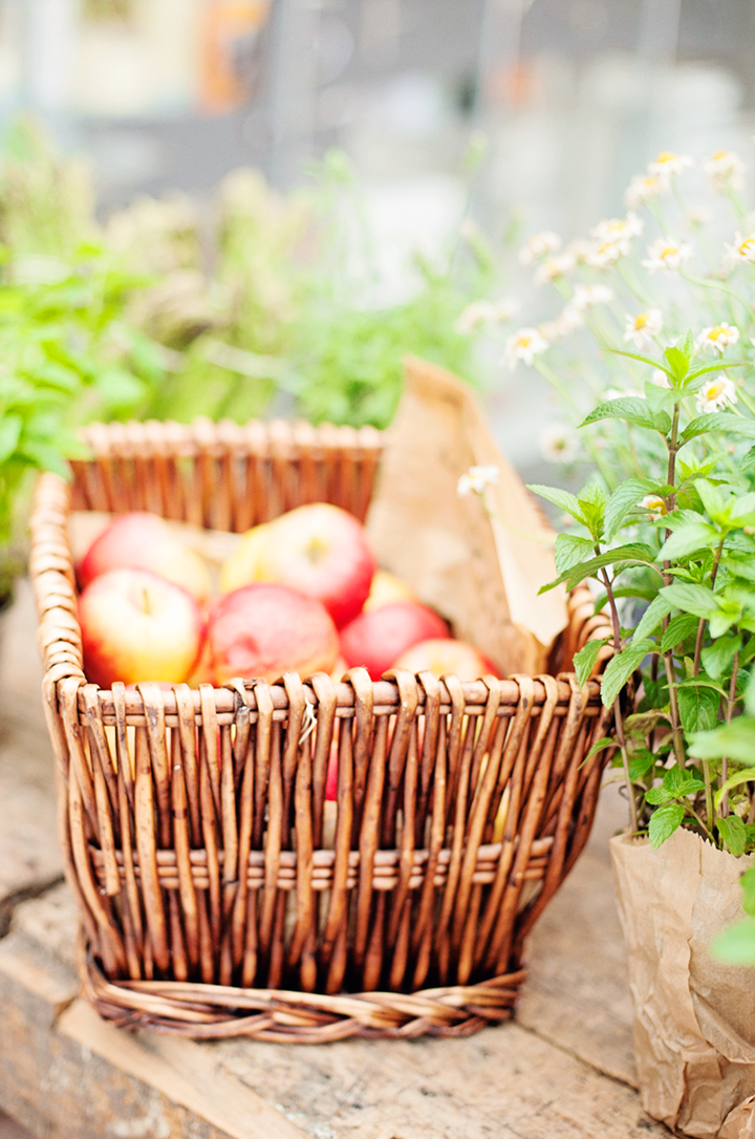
[request] Find the distance between the basket base and the camera. A rough figure will do.
[reply] 64 cm
[request] Find the distance between the brown paper bag at column 461, row 528 and the camera. A rough figure will do.
[reply] 81 cm
[request] Find the distance between the basket rim and the camera. A rough figure will do.
[reply] 57 cm
[request] Find the distance between the pile of apple at column 259, row 605 and the camera. A rough figure will do.
[reply] 69 cm
[request] Find the distance between the red apple at column 308, row 558 and the camera. A rough figure will do.
[reply] 79 cm
[request] Find the distance between point column 460, row 920 and the camera. A rough figure will do.
[reply] 64 cm
